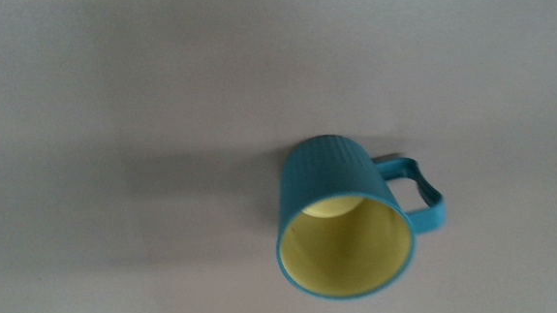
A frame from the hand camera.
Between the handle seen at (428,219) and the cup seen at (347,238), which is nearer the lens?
The handle, it seems.

